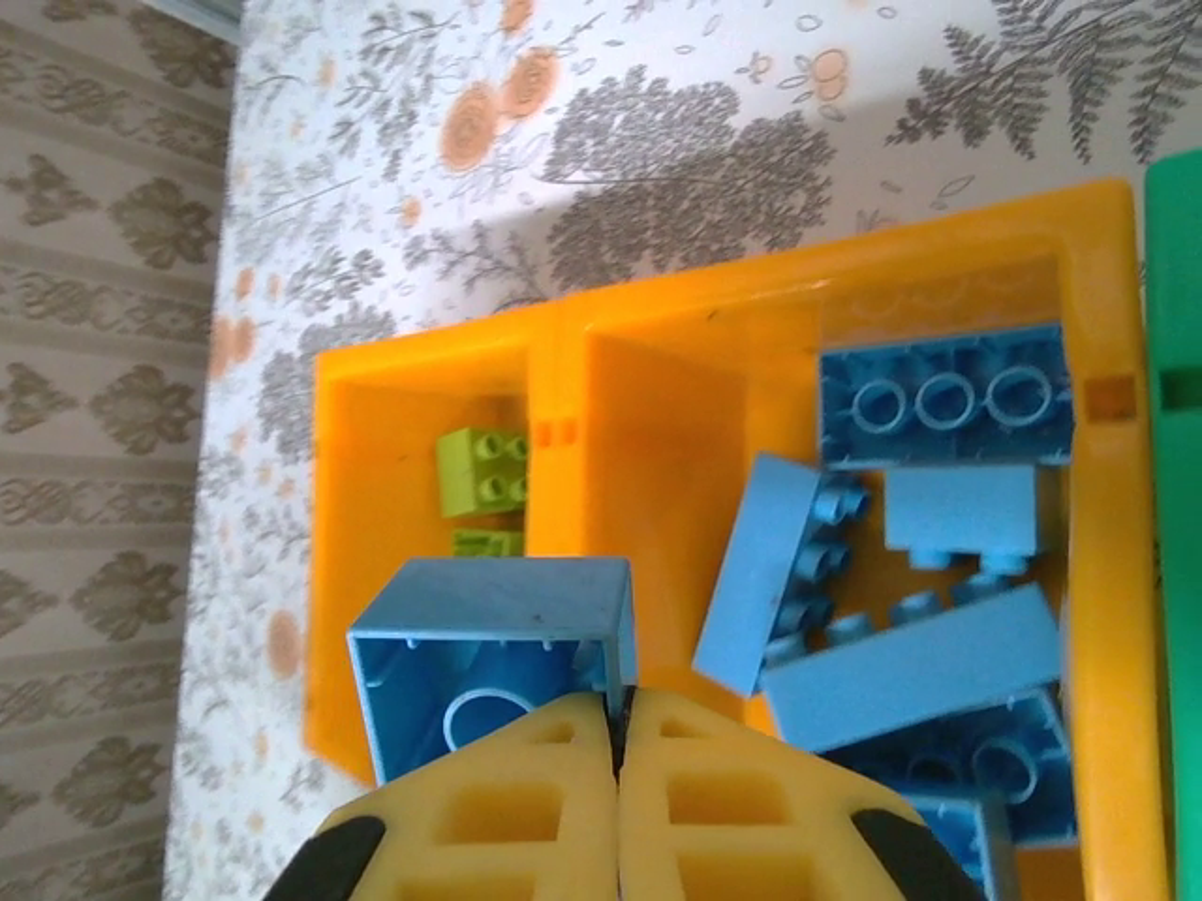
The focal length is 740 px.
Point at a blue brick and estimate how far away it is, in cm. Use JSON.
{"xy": [970, 656], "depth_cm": 15.0}
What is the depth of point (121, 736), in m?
0.552
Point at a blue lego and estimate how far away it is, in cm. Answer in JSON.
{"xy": [795, 507], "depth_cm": 18.9}
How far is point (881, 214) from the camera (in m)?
0.213
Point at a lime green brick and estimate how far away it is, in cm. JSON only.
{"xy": [481, 460], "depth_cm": 27.6}
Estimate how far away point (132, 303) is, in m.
0.540
